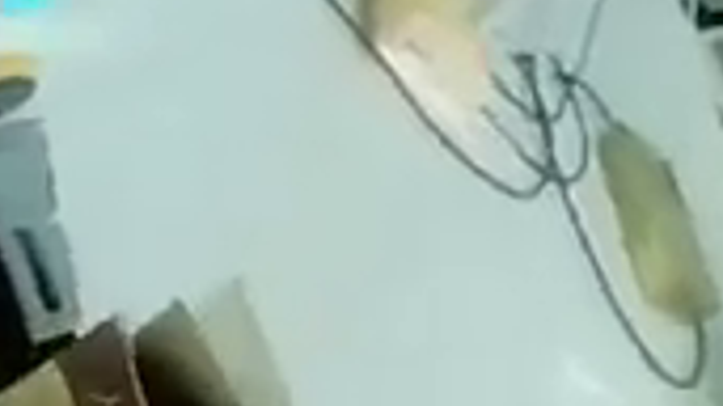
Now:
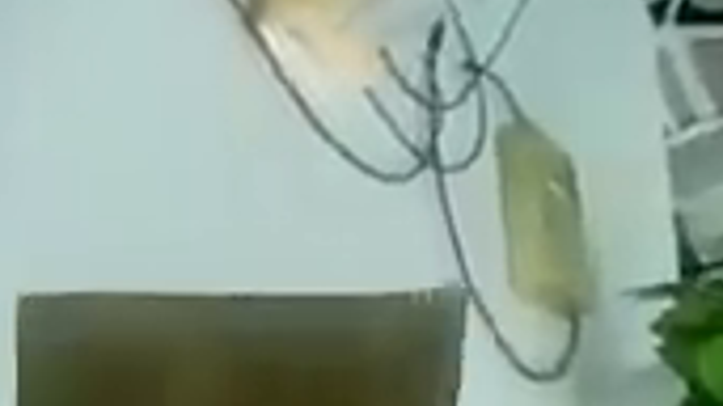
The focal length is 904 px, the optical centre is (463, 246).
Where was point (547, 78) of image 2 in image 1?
[630, 82]
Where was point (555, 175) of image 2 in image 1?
[658, 179]
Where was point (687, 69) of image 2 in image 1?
[715, 72]
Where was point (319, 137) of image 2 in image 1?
[452, 157]
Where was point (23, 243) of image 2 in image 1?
[191, 292]
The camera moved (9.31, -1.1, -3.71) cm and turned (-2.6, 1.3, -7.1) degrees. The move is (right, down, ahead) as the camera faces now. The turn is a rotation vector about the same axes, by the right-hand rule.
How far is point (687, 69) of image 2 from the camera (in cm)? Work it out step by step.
In image 1: (715, 72)
Lens distortion: too large to triangulate
Estimated depth ≈ 321.9 cm
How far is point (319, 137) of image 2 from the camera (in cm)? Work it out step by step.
In image 1: (452, 157)
Lens distortion: small
Corrected for the turn = (452, 157) rotated by (2.6, -1.3, 7.1) degrees = (445, 113)
Shift in x = 445 − 319 = 126 px
Pixels from centre = 445 − 463 = -18 px
Depth = (focal length × move right − pixels from centre × move ahead) ÷ shift = (904 × 9.31 − (-18) × (-3.71)) ÷ 126 = (8416.24 − 66.78) ÷ 126 = 8349.46 ÷ 126 = 66.3 cm
